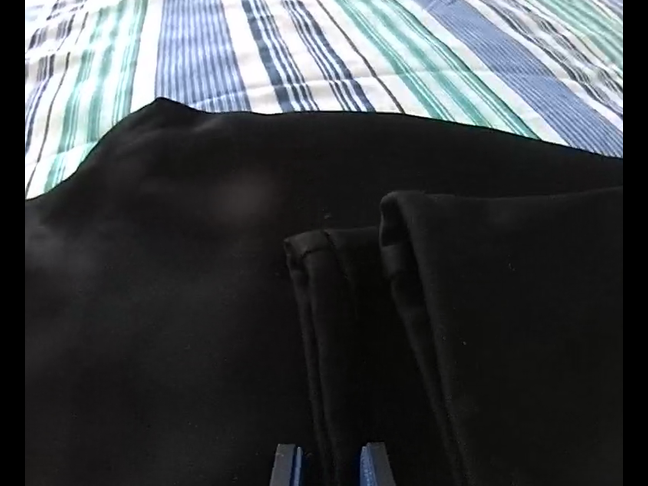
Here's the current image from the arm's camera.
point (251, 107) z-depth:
9.7 inches
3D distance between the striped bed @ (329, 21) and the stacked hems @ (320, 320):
10.7 inches
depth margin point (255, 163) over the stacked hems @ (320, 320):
2.0 inches
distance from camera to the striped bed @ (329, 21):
12.8 inches
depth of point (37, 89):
12.1 inches
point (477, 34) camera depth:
12.8 inches
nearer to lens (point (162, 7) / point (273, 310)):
point (273, 310)
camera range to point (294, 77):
10.5 inches
